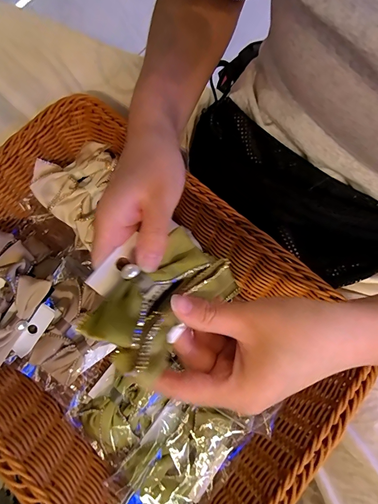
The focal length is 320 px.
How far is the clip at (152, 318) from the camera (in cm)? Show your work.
Edges: (224, 258), (119, 372)
True span ≈ 9.3 cm
Span in the image = sqrt((224 - 119)^2 + (372 - 258)^2) = 155 px
Depth = focal length * true span / span in the image = 320 * 9.3 / 155 = 19.2 cm
